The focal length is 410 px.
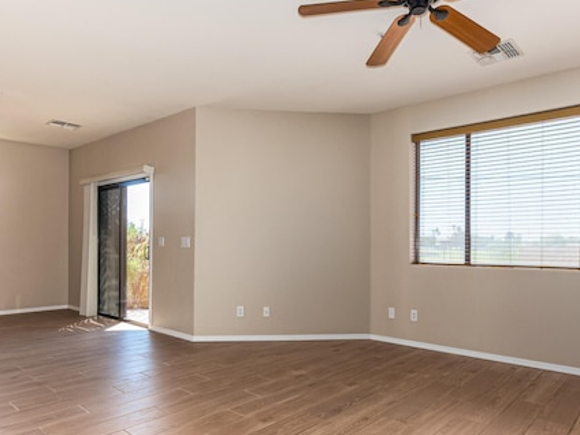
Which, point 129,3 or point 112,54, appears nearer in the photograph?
point 129,3

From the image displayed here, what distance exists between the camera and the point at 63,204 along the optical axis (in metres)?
7.58

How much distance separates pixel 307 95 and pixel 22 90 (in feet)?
9.68

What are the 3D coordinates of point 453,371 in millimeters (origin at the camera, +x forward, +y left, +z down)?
(3498, -1474, 1386)

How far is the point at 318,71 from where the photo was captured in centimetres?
386

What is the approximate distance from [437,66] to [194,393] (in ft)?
11.1

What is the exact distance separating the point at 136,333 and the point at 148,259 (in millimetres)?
1009

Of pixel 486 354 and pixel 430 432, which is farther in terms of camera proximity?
pixel 486 354

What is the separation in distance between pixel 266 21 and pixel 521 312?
131 inches

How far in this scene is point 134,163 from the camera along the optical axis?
605 cm

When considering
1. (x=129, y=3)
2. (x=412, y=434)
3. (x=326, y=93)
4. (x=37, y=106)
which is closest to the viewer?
(x=412, y=434)

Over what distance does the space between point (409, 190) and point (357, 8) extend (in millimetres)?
2697

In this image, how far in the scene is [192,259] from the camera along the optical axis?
16.2ft

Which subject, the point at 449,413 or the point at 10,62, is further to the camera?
the point at 10,62

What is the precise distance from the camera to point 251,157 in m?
5.01

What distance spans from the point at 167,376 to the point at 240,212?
80.7 inches

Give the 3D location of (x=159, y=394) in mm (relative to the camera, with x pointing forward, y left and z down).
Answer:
(3124, 968, 1335)

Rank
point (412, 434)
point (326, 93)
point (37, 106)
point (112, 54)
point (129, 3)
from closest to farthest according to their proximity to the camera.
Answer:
point (412, 434) < point (129, 3) < point (112, 54) < point (326, 93) < point (37, 106)

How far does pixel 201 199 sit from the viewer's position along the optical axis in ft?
16.3

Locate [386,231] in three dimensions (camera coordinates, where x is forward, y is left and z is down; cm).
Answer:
(476, -114, 17)

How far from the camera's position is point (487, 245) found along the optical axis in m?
4.04

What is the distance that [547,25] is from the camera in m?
2.87

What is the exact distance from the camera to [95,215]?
6818 mm
